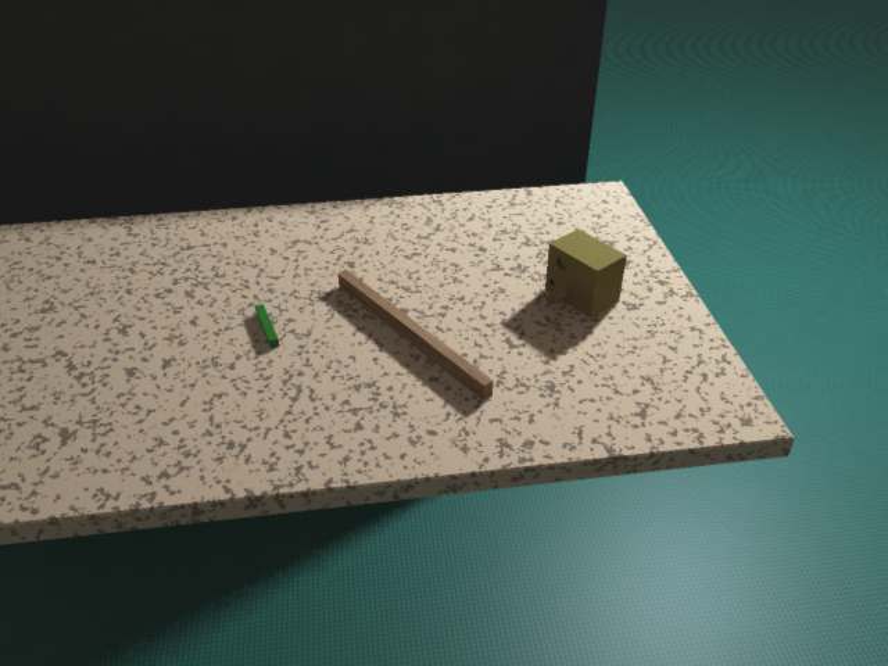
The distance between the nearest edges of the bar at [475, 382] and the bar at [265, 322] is 4 inches.
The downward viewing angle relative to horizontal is 39 degrees.
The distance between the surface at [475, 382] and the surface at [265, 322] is 11 inches.
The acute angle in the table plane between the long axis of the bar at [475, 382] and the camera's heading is 40 degrees.
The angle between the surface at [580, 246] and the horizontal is 0 degrees.
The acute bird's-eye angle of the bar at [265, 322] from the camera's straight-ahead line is 23 degrees.
